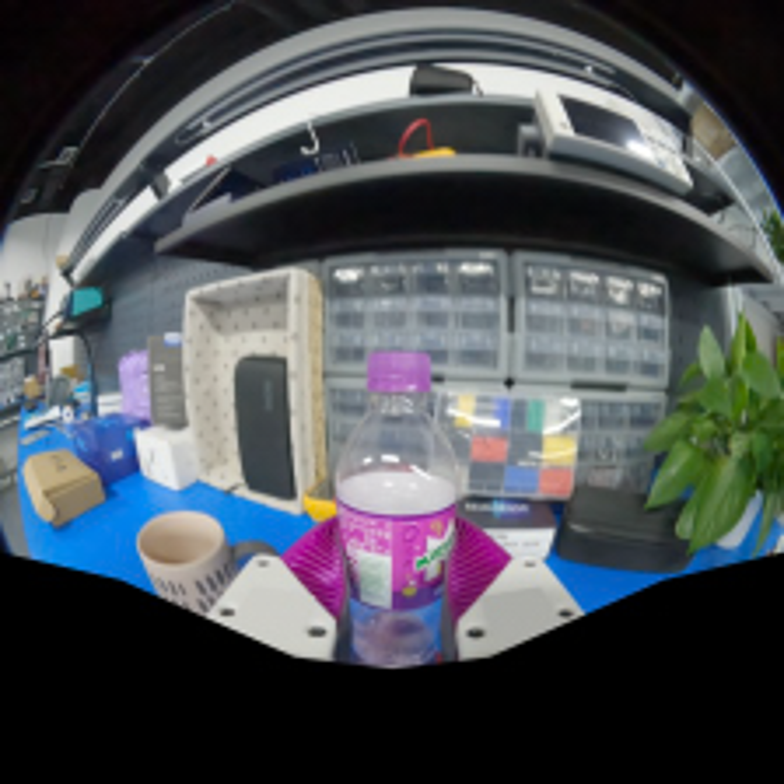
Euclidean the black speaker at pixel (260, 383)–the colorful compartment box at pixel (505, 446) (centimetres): 33.5
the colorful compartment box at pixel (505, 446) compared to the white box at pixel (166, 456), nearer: colorful compartment box
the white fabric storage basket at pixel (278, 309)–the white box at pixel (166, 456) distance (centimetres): 33.0
